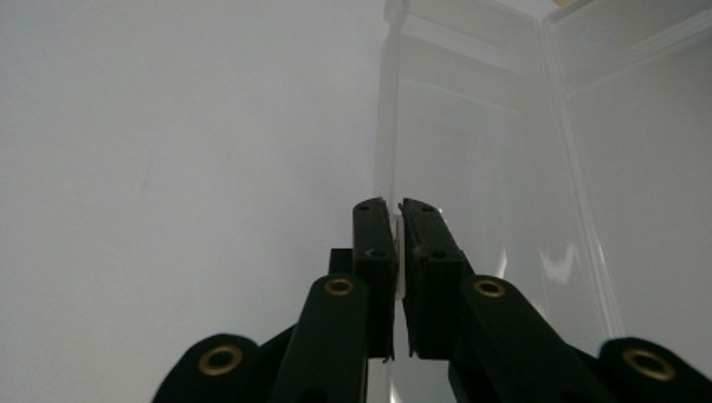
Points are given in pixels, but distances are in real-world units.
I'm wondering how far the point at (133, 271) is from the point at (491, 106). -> ~17.4 centimeters
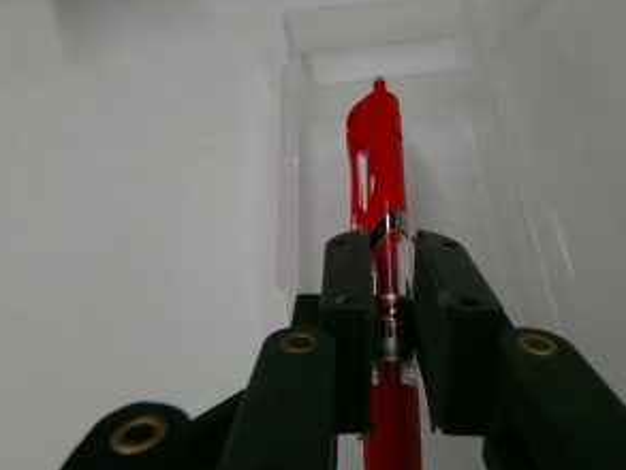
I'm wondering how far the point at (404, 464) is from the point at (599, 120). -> ~14.8 centimeters
